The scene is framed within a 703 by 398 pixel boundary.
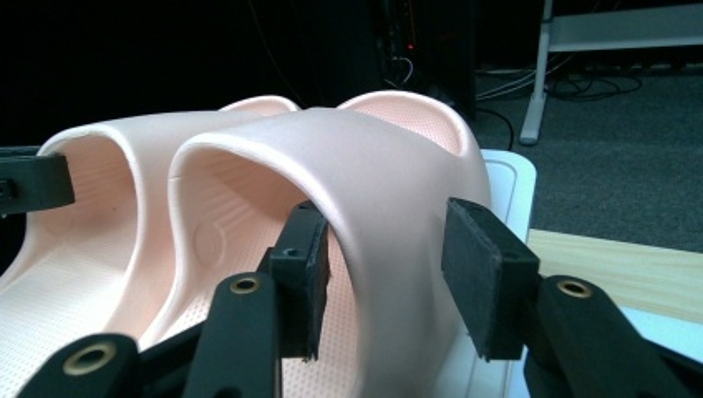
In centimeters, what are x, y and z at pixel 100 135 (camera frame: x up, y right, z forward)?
(2.7, -10.3, 14.7)

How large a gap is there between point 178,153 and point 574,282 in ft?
0.385

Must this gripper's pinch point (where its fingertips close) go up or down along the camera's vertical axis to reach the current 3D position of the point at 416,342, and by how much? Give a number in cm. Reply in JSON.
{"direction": "down", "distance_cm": 2.8}

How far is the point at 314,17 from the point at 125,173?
4.538ft

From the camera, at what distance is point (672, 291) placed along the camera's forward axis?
313 mm

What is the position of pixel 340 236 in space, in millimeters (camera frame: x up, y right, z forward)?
(-8, -2, 80)

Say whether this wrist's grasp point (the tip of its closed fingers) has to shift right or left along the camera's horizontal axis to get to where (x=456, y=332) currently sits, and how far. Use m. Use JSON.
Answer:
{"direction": "right", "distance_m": 0.025}

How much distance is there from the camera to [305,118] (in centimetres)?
11.2

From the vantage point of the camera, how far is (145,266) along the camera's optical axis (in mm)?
146

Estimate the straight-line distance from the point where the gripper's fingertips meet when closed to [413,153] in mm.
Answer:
26

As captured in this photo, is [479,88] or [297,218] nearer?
[297,218]

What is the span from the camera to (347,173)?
8.8 cm

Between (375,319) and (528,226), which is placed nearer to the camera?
(375,319)

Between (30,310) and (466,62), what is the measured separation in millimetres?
1527

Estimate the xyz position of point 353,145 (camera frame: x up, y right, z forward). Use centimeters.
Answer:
(1.5, 0.1, 9.8)

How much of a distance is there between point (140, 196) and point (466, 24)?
4.732ft

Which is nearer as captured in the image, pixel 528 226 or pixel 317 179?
pixel 317 179

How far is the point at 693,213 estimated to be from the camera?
3.630ft

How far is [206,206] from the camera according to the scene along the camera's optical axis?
135 mm

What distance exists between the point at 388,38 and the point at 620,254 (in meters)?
1.633

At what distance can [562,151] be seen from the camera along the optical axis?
4.729 feet

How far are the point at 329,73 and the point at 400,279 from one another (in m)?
1.554

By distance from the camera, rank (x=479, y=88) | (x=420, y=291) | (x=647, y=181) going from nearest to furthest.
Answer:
(x=420, y=291), (x=647, y=181), (x=479, y=88)

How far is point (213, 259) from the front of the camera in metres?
0.138

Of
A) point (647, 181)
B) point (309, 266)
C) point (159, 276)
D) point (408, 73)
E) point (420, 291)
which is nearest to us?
point (309, 266)

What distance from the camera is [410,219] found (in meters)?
0.095

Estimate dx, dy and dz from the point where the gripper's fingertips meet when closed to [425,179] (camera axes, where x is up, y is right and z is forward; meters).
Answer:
(0.015, 0.014, -0.001)
